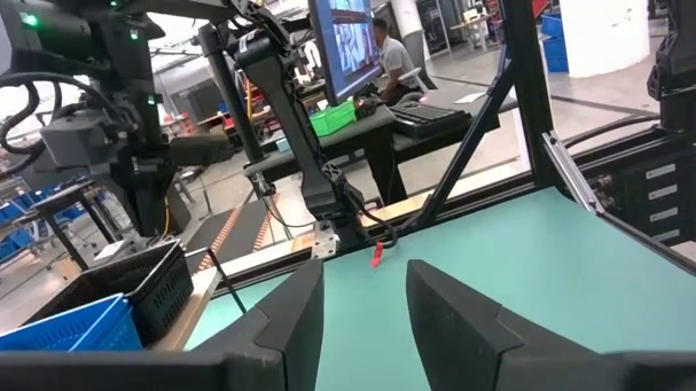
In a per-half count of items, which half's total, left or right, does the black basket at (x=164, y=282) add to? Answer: left
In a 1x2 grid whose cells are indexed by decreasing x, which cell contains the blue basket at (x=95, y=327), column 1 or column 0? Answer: column 1
